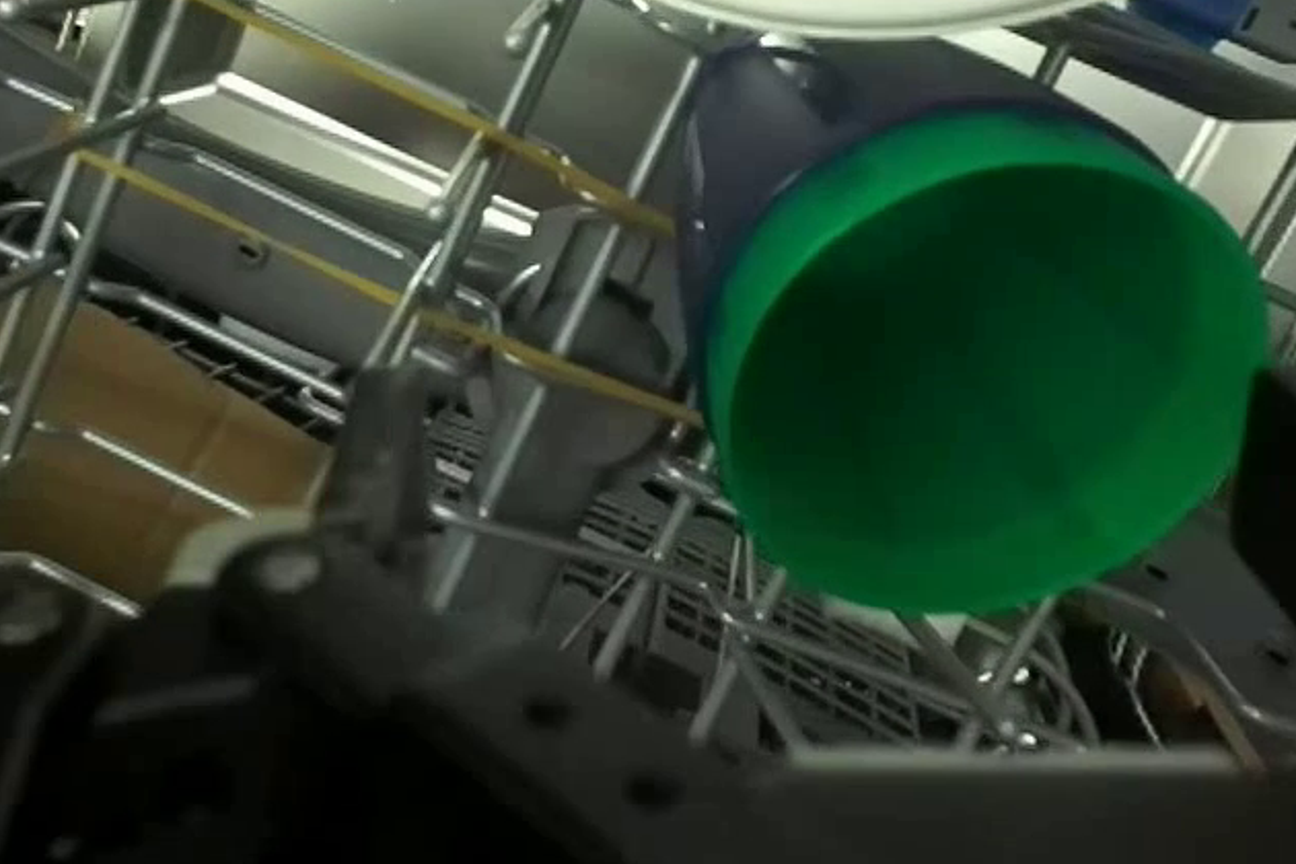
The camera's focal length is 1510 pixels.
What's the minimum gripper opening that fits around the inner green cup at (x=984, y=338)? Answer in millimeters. 79 mm.
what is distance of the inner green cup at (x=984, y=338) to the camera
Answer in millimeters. 238 mm.
